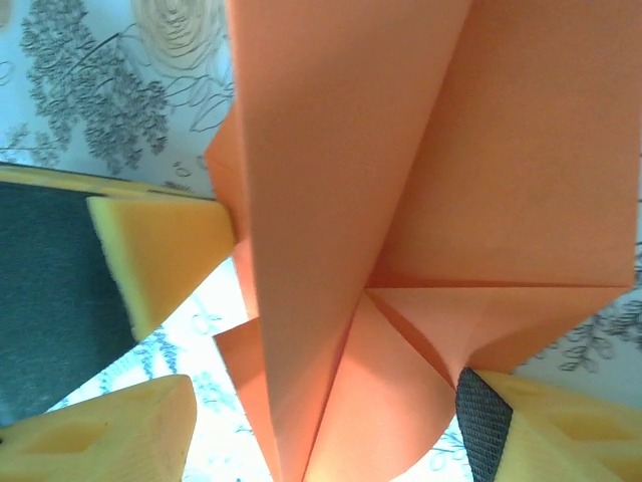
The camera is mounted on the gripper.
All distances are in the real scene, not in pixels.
Input: How much is the distance from pixel 86,83 to pixel 581,180?
Output: approx 158 millimetres
Input: In the actual world, pixel 163,45 is how far from pixel 414,326?
Output: approx 110 millimetres
Input: Camera-to-pixel 358,427 range?
Output: 107 millimetres or so.
Input: Tell me how far into the scene pixel 414,326 sits, measured from the camera.
Output: Approximately 95 millimetres.
Input: dist pixel 424,387 to pixel 588,111?
Output: About 69 millimetres apart.
Input: farther from camera: pixel 424,387 or pixel 163,45?
Output: Pixel 163,45 is more distant.
Input: Which is the far one, pixel 588,111 or pixel 86,83?
Output: Farther: pixel 86,83
